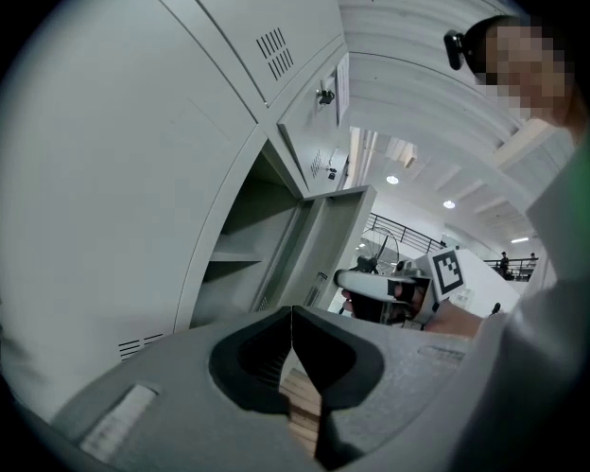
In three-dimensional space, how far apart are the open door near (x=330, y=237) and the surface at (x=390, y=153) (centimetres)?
520.9
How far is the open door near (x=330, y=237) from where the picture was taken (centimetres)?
25.7
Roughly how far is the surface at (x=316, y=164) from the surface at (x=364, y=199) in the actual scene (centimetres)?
24.2
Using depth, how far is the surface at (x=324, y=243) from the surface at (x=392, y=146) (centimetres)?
496.7
